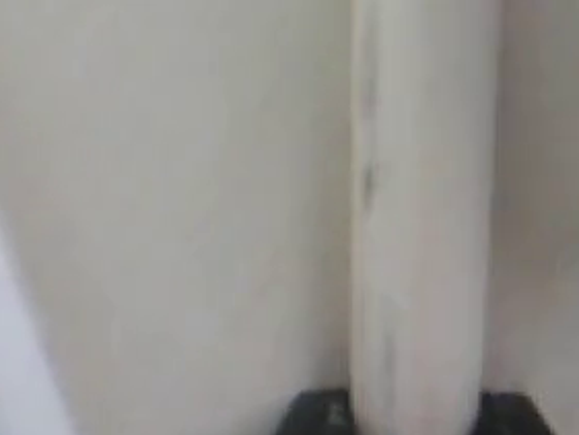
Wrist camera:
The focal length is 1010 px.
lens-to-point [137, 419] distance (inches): 5
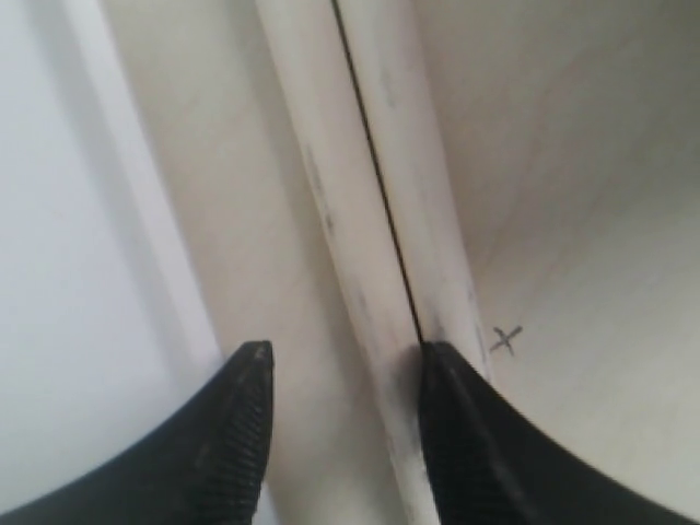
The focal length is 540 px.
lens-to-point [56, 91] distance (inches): 5
